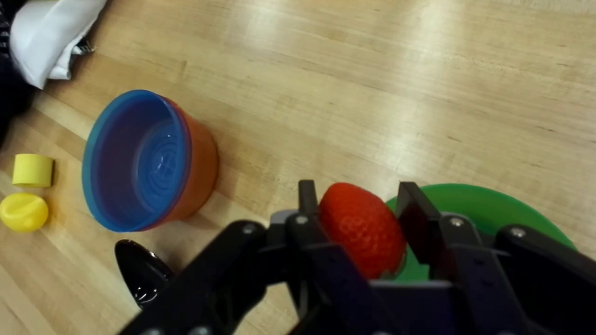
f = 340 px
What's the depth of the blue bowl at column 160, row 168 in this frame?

0.325 m.

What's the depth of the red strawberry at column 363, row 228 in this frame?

0.145 m.

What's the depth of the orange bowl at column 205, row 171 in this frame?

0.290 m.

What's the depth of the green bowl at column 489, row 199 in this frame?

0.182 m.

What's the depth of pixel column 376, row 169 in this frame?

0.252 m.

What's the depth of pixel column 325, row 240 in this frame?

0.109 m.

